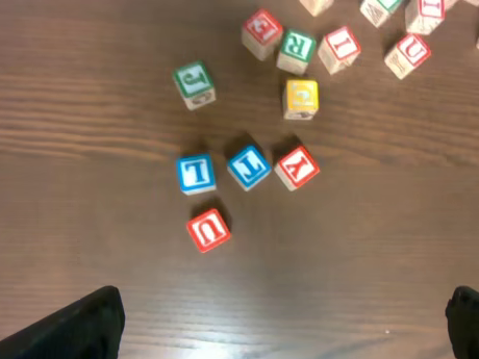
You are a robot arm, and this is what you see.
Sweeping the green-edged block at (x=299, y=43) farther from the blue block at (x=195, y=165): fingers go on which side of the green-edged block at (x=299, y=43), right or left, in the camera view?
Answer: Left.
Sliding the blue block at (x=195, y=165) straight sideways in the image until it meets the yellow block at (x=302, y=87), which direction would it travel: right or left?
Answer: Right.
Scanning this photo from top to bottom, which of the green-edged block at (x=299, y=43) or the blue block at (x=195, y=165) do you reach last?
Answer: The blue block.
